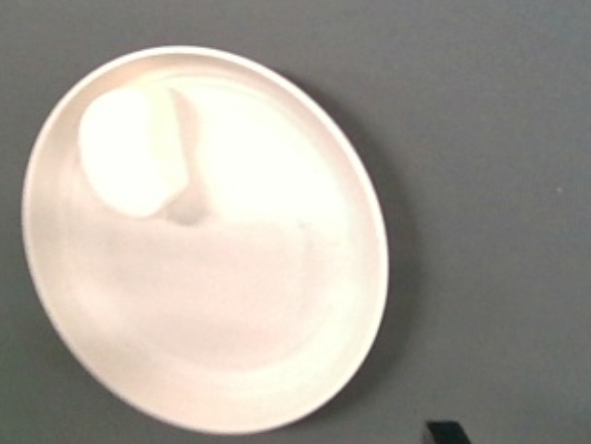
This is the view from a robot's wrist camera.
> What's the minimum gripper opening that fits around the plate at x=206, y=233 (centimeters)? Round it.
about 20 centimeters
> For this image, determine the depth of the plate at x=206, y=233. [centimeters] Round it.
about 38 centimeters
